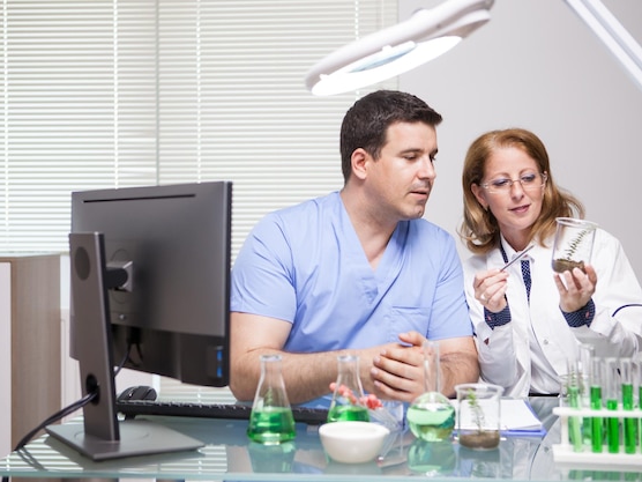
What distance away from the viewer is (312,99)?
343cm

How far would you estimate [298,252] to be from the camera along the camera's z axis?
2.08 metres

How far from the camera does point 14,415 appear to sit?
3049 millimetres

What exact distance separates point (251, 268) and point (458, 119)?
1537 mm

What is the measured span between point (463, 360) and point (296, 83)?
177 centimetres

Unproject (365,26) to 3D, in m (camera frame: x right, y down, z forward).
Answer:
(0.18, -0.89, 3.40)

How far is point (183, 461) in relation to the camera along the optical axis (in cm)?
134

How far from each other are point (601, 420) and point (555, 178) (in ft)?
6.85

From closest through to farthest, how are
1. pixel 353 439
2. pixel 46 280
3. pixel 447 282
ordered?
1. pixel 353 439
2. pixel 447 282
3. pixel 46 280

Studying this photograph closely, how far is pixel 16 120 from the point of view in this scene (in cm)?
350

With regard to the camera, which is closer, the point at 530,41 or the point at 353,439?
the point at 353,439

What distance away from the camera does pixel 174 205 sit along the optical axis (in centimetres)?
143

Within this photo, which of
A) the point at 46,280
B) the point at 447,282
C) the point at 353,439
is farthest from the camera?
the point at 46,280

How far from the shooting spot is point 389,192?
2.08m

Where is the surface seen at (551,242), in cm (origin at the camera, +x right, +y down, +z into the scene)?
(63, 0, 224)

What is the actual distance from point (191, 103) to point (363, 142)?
151cm

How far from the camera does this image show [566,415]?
1.31 metres

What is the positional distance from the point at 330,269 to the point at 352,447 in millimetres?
840

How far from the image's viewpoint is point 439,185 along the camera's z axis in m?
3.30

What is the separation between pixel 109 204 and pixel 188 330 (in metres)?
0.34

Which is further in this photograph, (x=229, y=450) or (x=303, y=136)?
(x=303, y=136)

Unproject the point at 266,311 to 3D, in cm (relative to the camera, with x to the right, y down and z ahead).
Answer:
(-13, 17, 199)
